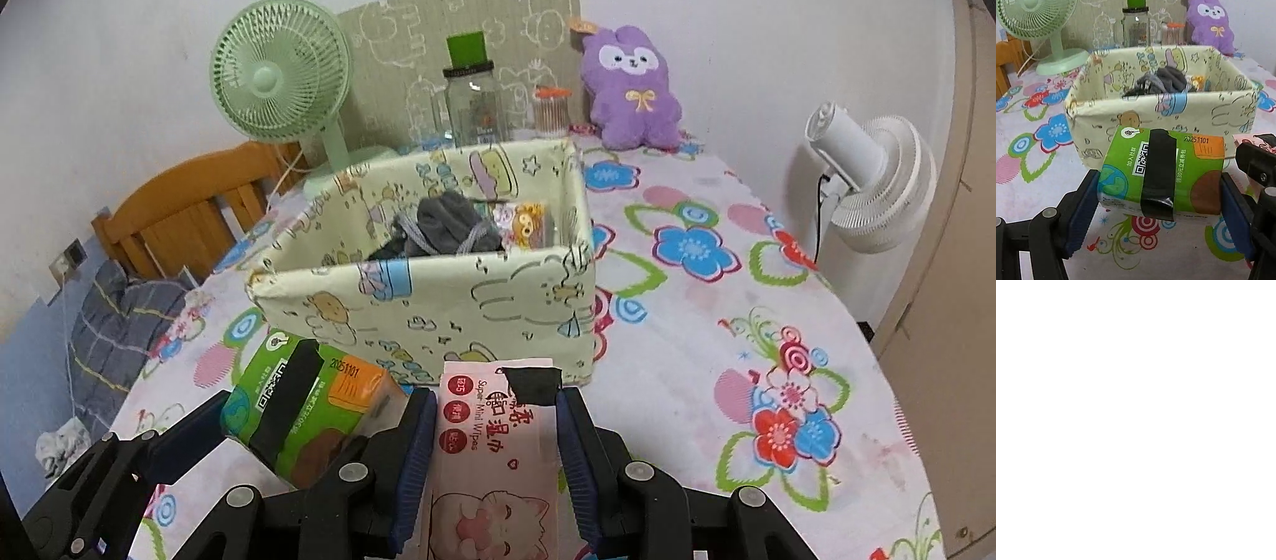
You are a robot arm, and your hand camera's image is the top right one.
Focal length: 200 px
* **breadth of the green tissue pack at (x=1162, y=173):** 3 inches
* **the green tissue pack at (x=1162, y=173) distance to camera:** 4 inches
